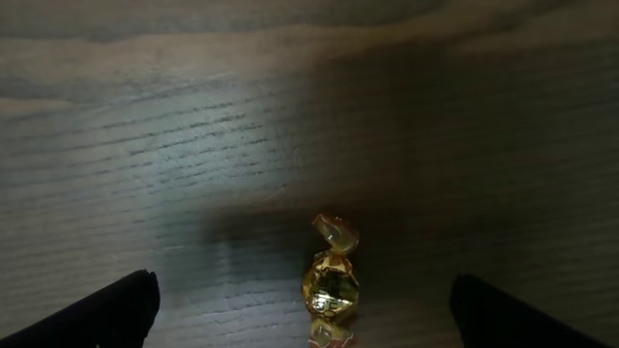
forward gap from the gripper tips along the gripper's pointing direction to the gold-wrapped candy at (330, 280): 0.9 cm
